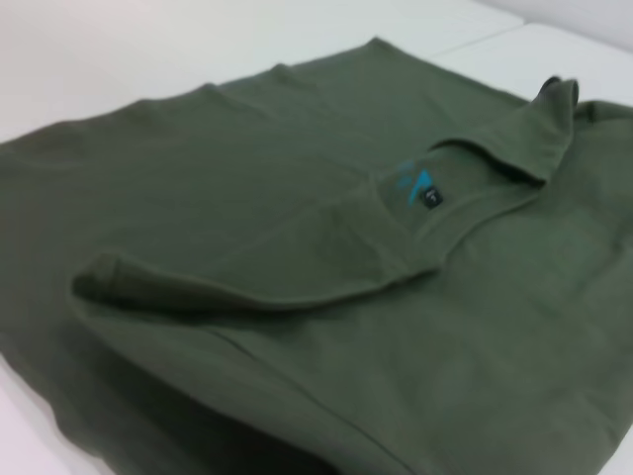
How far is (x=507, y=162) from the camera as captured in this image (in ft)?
1.47

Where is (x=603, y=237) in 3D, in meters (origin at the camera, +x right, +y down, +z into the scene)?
(0.196, -0.003, 0.405)

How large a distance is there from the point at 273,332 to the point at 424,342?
7.7cm

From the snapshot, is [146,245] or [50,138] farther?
[50,138]

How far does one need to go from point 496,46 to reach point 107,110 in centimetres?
47.8

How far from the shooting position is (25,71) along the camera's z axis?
498mm

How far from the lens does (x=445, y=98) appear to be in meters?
0.56

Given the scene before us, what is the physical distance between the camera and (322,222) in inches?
14.73

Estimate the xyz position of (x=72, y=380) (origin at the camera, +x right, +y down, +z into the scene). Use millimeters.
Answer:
(-103, 61, 264)

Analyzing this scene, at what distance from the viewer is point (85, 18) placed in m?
0.61

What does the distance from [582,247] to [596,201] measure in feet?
0.21

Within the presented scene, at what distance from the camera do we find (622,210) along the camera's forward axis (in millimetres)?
431

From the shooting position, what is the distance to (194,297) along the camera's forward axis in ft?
0.98

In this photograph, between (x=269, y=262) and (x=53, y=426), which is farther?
(x=269, y=262)

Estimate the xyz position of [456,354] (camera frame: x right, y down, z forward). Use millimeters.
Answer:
(74, 57, 303)

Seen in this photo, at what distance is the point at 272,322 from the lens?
0.31 metres

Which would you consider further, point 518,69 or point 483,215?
point 518,69

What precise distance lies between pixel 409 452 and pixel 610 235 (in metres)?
0.24

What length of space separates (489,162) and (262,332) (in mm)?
245

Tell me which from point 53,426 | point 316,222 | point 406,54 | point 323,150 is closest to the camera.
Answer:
point 53,426

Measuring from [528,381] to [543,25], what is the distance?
2.199ft

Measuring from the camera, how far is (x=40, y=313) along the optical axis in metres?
0.29

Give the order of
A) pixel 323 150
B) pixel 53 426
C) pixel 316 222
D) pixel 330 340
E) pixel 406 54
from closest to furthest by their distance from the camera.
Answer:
pixel 53 426 → pixel 330 340 → pixel 316 222 → pixel 323 150 → pixel 406 54
